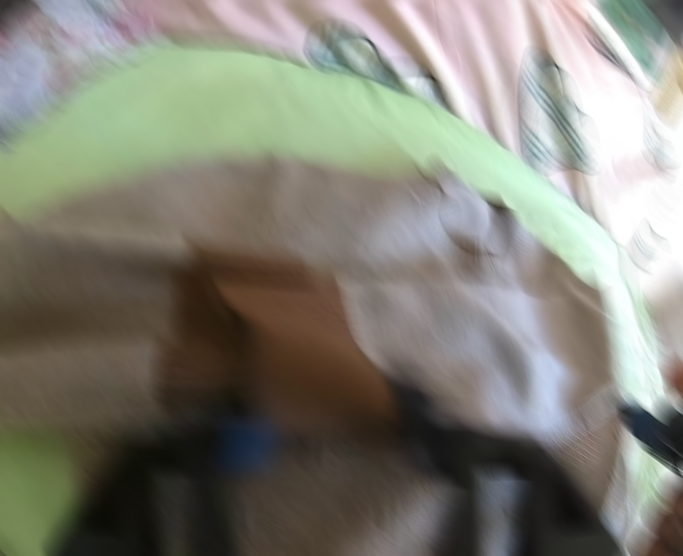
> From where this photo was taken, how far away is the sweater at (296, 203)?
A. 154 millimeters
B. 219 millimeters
A
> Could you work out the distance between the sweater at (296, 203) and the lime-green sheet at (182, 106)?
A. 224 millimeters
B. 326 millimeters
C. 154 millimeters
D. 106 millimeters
C
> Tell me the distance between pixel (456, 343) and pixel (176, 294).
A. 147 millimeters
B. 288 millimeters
A
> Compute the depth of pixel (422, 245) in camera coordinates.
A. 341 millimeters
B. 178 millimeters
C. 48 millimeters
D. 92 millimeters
B
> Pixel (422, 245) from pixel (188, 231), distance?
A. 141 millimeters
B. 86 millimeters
A
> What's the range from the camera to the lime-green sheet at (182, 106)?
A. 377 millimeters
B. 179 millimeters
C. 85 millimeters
B
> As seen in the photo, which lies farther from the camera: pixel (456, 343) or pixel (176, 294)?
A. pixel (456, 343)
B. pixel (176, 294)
A
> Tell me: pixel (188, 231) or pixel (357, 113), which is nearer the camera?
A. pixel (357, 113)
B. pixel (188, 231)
B
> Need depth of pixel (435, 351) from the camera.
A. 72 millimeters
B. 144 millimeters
B
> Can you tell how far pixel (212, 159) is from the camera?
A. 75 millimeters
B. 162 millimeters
B
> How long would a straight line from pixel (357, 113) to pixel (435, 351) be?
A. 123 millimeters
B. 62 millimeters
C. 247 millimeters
C
